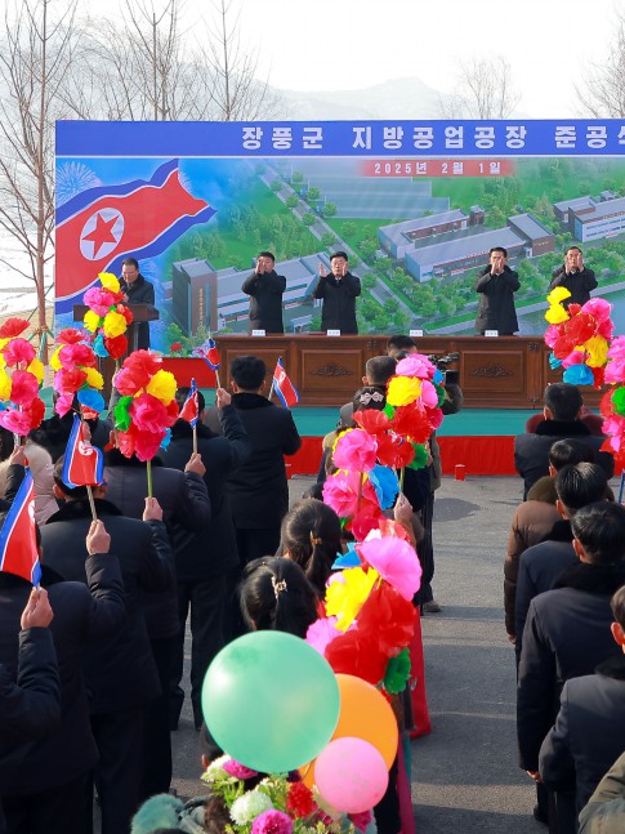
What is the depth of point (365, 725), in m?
2.641
